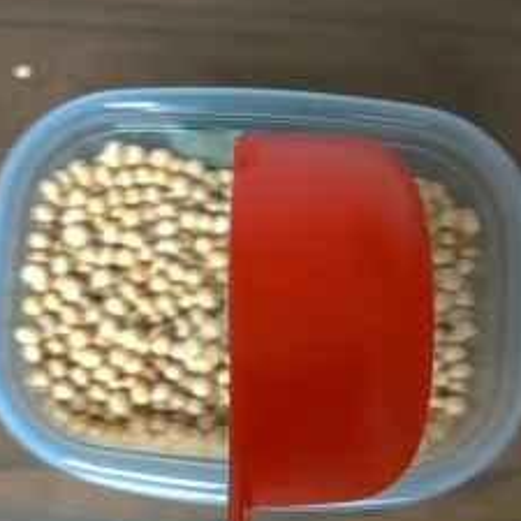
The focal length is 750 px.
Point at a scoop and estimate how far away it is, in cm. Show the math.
Pixel: (329, 232)
Edge pixels: (233, 392), (428, 393)
Size in pixels = √((428 − 233)² + (393 − 392)²) = 195 px
Actual size ≈ 2.8 cm
Distance from the camera = focal length × actual size ÷ size in pixels = 750 × 2.8 ÷ 195 = 10.8 cm
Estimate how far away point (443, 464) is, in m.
0.21
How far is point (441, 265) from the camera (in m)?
0.24
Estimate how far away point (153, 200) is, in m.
0.24
